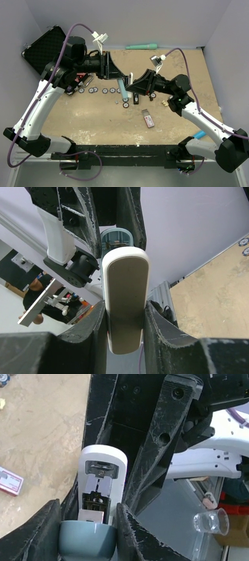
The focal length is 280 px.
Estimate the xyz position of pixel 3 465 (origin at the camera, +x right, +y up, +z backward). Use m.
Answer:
(-0.238, 0.004, -0.522)

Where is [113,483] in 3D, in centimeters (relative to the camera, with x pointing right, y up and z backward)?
(-0.7, -0.9, -16.7)

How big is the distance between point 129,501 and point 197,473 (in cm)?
38.3

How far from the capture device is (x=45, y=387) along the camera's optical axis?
63.5 cm

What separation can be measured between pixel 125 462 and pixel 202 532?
942mm

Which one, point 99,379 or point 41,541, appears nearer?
point 41,541

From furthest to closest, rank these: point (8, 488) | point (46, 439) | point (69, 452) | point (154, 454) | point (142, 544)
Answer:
point (69, 452) > point (46, 439) > point (8, 488) > point (154, 454) > point (142, 544)

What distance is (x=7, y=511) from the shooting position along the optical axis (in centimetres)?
51.2

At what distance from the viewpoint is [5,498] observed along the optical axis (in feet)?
1.684

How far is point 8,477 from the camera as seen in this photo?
1.672 feet

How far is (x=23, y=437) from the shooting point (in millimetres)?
566

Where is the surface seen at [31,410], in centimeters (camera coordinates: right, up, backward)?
(-20.7, 12.5, -59.2)

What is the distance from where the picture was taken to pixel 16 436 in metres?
0.553

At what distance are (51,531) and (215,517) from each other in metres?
0.960

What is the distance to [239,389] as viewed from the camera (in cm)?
26.4

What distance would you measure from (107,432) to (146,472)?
4.7cm

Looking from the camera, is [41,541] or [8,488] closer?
[41,541]

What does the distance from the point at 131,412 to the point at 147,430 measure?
19 millimetres

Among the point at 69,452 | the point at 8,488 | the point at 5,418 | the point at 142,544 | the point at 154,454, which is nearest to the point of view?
the point at 142,544

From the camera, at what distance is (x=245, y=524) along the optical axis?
2.870 metres

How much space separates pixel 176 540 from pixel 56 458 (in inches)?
19.99

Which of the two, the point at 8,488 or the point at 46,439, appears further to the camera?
the point at 46,439

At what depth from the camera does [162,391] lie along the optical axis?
19.7cm
